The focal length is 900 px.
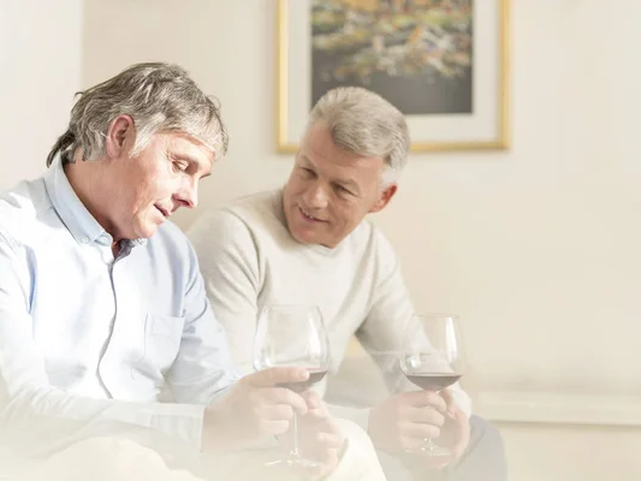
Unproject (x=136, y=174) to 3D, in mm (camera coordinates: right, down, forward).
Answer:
(-294, -105, 1434)

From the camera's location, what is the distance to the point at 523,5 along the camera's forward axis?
104 inches

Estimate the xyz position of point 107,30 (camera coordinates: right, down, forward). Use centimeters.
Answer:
(-68, -67, 289)

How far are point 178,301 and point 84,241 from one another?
227 millimetres

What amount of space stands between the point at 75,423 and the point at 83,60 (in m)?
1.97

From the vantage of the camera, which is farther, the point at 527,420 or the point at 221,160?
the point at 221,160

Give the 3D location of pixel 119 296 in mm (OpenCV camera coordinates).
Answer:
(-333, 93, 1490)

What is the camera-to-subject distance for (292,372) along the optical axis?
1.09 meters

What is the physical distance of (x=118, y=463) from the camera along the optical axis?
3.39ft

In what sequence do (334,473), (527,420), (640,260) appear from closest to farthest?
(334,473), (527,420), (640,260)

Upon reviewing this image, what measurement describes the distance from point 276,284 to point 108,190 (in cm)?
69

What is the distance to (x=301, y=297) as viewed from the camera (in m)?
2.12

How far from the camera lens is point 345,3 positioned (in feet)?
8.97

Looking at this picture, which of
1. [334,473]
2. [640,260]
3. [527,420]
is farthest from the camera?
[640,260]

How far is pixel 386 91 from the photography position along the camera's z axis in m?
2.71

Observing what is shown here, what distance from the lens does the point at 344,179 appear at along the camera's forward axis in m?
2.08

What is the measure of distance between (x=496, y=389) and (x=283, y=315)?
5.26 ft

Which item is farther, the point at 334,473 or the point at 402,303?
the point at 402,303

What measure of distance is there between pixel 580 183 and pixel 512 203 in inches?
7.9

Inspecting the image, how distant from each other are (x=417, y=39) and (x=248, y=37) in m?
0.53

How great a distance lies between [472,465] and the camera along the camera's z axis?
1.26 metres

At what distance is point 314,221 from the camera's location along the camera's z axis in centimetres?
209

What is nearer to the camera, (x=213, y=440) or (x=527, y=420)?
(x=213, y=440)
